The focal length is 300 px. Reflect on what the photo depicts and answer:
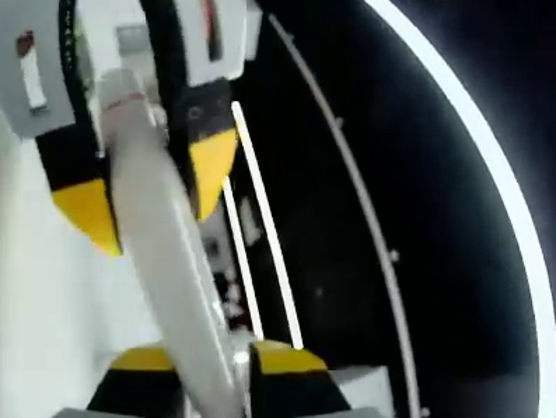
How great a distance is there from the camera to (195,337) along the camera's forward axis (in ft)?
0.270

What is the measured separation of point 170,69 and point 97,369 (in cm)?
22.3

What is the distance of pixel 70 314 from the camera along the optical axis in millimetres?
159

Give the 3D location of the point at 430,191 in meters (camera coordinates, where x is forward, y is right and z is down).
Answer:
(2.352, 1.339, -0.150)

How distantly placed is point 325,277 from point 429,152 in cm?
217.9

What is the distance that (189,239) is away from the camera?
99 mm

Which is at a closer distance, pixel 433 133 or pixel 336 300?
pixel 433 133

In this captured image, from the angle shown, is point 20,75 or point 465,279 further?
point 465,279

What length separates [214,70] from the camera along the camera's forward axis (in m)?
0.113

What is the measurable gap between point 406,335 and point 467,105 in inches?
79.75

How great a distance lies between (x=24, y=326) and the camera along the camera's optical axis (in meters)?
0.097

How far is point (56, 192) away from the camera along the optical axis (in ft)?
0.318

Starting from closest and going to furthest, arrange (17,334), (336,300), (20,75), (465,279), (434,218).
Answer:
(20,75), (17,334), (465,279), (434,218), (336,300)

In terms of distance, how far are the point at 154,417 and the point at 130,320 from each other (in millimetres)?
339

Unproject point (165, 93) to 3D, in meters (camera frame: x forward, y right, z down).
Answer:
(0.111, -0.045, -0.049)

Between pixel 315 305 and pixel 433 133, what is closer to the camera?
pixel 433 133

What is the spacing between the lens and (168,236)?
9.6cm

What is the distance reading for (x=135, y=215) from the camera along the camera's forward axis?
0.101m

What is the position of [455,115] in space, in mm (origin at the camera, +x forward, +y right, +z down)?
(2006, 1462, -725)

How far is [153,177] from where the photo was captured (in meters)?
0.107

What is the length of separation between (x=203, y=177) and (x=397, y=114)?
2.866m

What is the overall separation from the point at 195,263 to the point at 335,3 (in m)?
3.872

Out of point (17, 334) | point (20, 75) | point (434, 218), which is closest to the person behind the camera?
point (20, 75)
